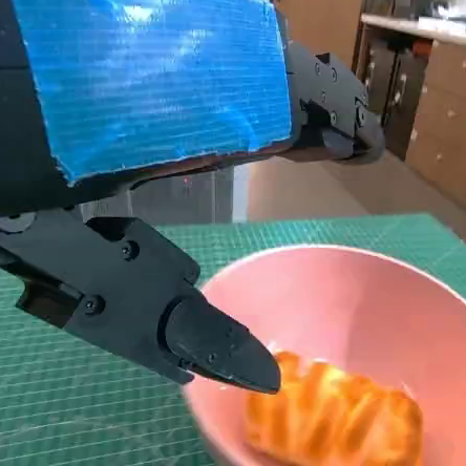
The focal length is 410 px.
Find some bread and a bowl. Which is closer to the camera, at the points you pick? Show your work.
Bread: pixel (336, 418), depth ≈ 22.3 cm
Bowl: pixel (408, 314), depth ≈ 31.4 cm
Depths: 22.3 < 31.4
Closer to the camera: bread
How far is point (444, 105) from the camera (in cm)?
223.8
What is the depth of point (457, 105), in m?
2.160
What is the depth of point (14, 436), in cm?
26.2
